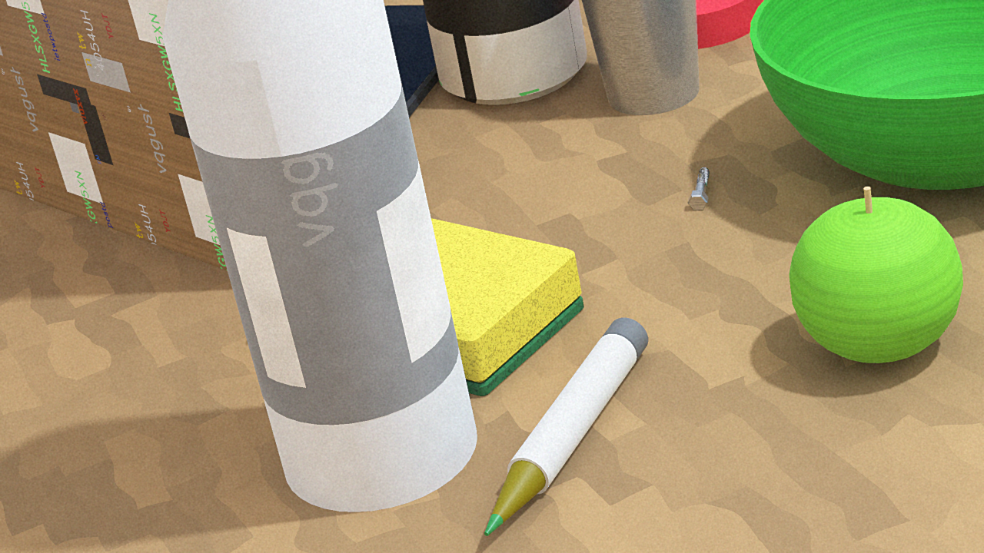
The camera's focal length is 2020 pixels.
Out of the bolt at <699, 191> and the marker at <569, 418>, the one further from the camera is the bolt.
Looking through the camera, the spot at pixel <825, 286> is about 74.8 cm away.
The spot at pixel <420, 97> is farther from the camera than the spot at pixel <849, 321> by 29.7 cm.
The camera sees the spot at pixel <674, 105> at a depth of 98.8 cm.
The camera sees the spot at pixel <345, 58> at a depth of 66.8 cm.
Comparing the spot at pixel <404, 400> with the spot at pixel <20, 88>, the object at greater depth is the spot at pixel <20, 88>.
